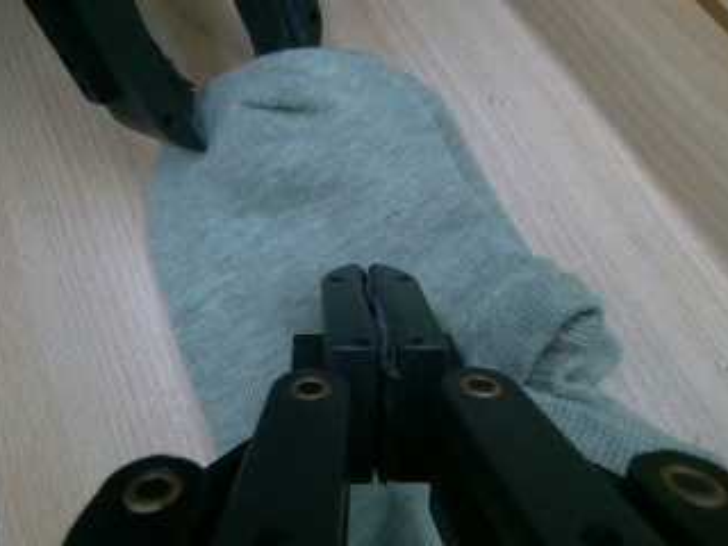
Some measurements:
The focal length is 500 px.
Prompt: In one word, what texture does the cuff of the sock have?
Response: Ribbed

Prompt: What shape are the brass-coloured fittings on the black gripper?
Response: They are round, like small rings.

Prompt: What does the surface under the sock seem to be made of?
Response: It seems to be made of light-coloured wood.

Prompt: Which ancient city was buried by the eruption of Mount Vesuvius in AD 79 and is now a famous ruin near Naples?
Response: Pompeii

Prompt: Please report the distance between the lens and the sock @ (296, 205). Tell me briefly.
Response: About 10.1 cm.

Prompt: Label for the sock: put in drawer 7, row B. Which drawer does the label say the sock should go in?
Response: The label says drawer 7.

